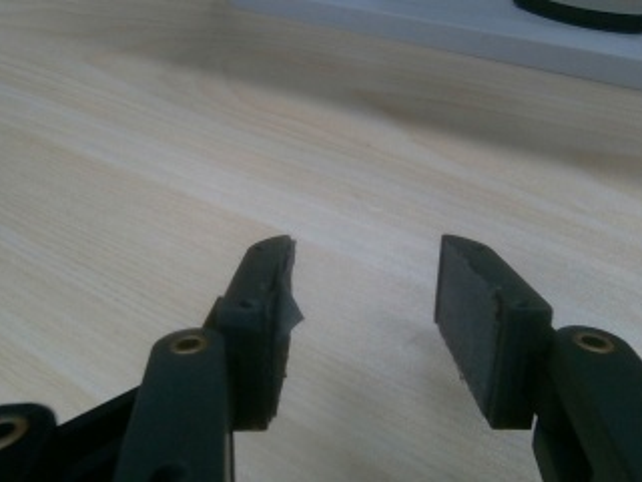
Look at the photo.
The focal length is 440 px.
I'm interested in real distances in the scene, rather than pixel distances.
The estimated distance from the spot at 636,169 to the spot at 207,143 is 0.162 metres.
Comparing the spot at 217,173 and the spot at 37,103, the more distant object is the spot at 37,103.
The camera is separated from the spot at 207,143 by 0.188 metres.
